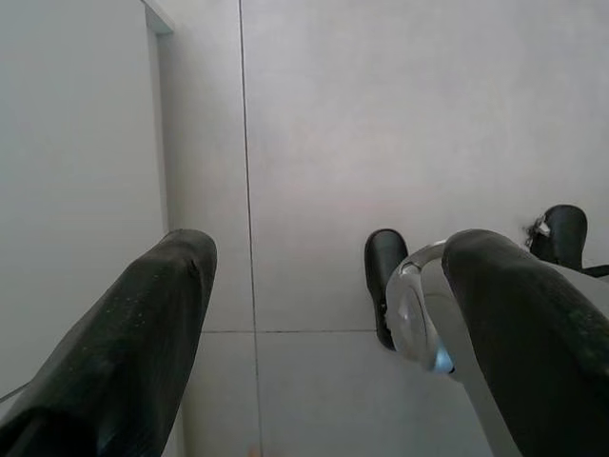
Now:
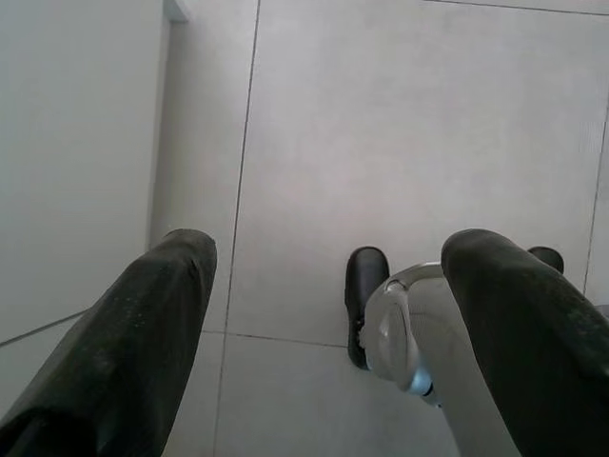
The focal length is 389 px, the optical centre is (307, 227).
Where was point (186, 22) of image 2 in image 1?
[171, 33]
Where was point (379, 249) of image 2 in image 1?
[394, 231]
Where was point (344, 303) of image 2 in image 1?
[367, 288]
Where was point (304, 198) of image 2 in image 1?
[312, 190]
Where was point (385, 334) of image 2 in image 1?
[405, 317]
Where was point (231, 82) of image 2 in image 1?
[225, 85]
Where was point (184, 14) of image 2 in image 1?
[168, 26]
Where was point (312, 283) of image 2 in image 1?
[332, 272]
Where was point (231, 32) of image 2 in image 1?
[218, 36]
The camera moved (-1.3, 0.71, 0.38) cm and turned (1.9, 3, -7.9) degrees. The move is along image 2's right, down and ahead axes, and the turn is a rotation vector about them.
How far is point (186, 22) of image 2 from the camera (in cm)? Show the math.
In image 1: (171, 33)
Lens distortion: small
Corrected for the turn = (171, 33) rotated by (-1.9, -3, 7.9) degrees = (178, 27)
Disparity in x = 178 - 186 = -8 px, too small to triangulate
Depth by eye: about 62.7 cm
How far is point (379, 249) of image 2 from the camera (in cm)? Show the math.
In image 1: (394, 231)
Lens distortion: small
Corrected for the turn = (394, 231) rotated by (-1.9, -3, 7.9) degrees = (371, 254)
Disparity in x = 371 - 379 = -8 px, too small to triangulate
Depth by eye: about 64.0 cm
